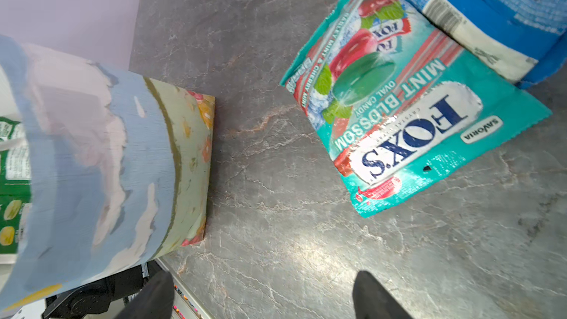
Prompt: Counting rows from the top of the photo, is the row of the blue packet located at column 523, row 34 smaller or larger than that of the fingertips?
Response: smaller

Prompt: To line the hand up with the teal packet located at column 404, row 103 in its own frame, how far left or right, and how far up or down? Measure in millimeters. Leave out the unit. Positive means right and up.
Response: (108, 29)

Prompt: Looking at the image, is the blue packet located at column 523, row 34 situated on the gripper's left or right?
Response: right

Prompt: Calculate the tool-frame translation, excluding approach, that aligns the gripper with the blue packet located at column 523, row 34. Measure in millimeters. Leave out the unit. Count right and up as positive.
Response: (158, 76)

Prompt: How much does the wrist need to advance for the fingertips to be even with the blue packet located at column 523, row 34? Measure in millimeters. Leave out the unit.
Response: 102

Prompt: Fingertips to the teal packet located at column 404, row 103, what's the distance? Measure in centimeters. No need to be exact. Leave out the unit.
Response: 17

